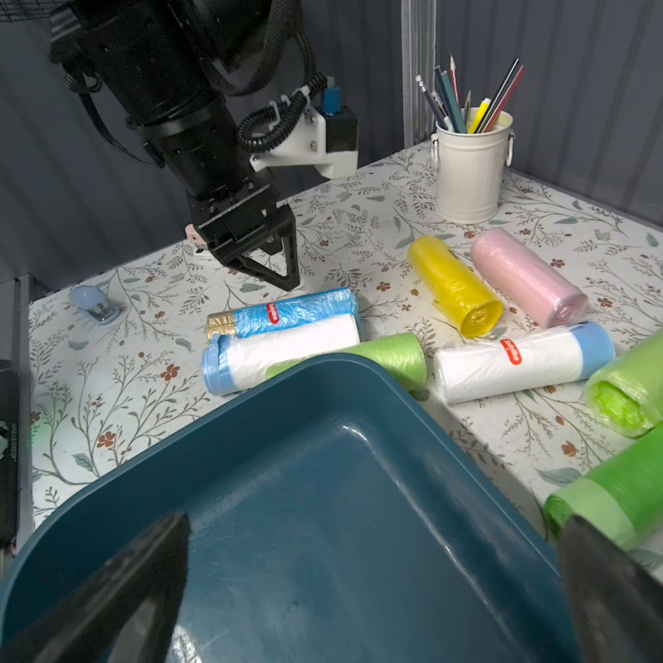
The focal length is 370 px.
[request] How close are the fingertips to the storage box near (321, 373), distance-wise?
[reply] approx. 7.6 inches
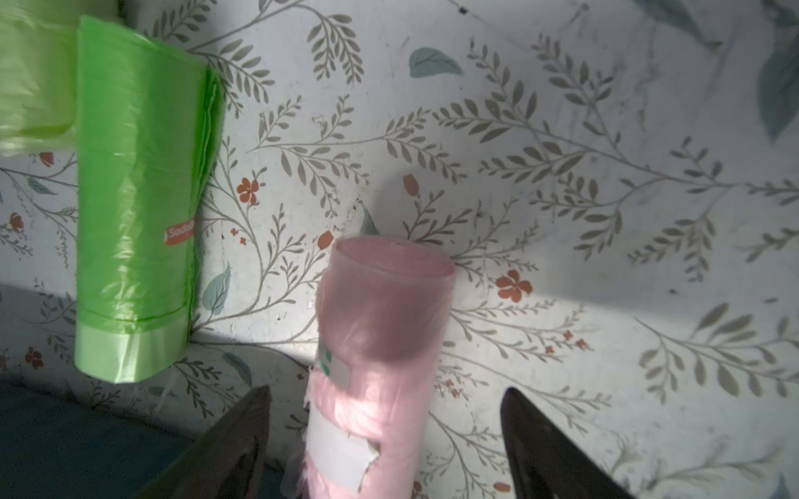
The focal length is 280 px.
[request] How close are the fingertips to the pink roll, distance-wise?
[reply] approx. 0.8 inches
